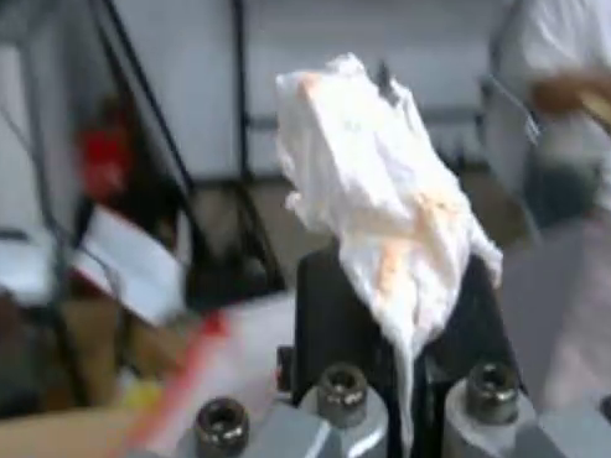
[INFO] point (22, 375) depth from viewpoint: 89 cm
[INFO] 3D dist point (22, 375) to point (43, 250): 34 cm
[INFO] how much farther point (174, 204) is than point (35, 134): 84 cm
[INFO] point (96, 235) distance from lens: 175 cm
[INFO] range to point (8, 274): 111 cm
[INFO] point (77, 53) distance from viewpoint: 243 cm
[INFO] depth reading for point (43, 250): 120 cm
